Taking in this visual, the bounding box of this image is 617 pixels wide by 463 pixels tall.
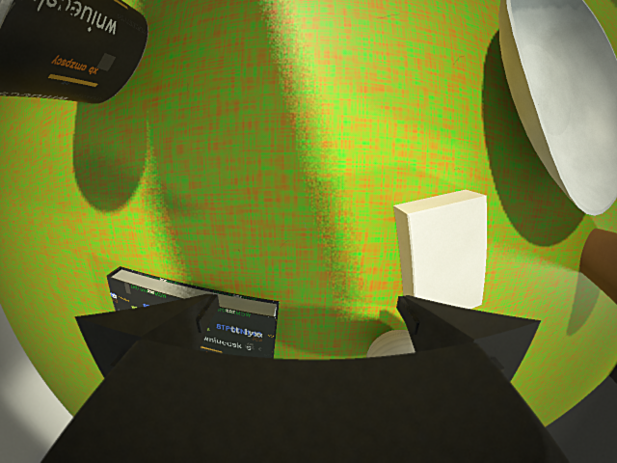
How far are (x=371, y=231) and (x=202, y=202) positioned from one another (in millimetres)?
100

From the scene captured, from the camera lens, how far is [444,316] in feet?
0.202

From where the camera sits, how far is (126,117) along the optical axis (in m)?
0.118

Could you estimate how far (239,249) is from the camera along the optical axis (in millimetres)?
143

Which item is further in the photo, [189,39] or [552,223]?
[552,223]

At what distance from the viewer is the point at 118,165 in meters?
0.128

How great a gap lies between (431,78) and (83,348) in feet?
1.419

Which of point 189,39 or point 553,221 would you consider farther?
point 553,221

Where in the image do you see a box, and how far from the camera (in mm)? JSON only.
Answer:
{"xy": [443, 247], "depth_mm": 117}

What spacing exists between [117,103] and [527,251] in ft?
1.066

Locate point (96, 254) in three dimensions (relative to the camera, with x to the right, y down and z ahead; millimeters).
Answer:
(-174, 19, 148)

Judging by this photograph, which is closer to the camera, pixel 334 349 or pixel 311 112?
pixel 311 112

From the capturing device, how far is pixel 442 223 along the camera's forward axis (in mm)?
113

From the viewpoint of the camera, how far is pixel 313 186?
132 mm

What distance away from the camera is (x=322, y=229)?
13.9 centimetres

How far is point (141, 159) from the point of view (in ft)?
0.417

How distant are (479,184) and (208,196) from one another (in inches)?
6.61

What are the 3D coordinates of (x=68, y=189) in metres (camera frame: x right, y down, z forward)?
(-0.199, -0.035, 0.132)
